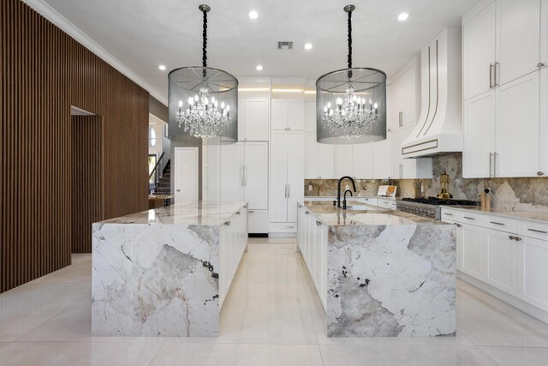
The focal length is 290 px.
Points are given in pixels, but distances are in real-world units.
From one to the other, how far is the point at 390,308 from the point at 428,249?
0.54 metres

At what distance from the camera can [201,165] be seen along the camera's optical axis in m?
9.23

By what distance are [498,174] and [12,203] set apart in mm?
5481

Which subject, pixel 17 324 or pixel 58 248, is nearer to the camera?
pixel 17 324

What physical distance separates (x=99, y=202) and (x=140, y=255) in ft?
10.5

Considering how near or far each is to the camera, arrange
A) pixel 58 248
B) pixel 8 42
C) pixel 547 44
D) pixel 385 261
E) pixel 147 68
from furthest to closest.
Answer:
1. pixel 147 68
2. pixel 58 248
3. pixel 8 42
4. pixel 547 44
5. pixel 385 261

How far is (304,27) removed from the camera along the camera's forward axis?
419 centimetres

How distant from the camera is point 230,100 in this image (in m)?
3.47

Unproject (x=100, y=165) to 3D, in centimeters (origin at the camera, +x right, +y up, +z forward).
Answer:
(-288, 30, 485)

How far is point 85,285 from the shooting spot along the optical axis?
3402 mm

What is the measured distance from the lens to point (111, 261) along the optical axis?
7.50ft

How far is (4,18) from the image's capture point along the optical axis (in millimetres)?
3139

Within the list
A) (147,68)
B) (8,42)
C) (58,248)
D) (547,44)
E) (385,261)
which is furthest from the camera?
(147,68)

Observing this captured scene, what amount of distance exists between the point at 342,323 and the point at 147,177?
550 cm

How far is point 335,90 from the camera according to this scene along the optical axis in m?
3.12

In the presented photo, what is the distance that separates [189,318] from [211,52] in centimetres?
435

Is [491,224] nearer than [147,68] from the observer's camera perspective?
Yes

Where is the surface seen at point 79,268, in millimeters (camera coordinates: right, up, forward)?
(-2679, -1177, 4016)

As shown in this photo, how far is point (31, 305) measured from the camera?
2809 mm

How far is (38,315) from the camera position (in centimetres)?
260

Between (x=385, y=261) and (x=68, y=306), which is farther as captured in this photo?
(x=68, y=306)

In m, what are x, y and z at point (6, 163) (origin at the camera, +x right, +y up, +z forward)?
(-2.90, 0.21, 3.17)

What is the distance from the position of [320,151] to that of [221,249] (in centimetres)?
463
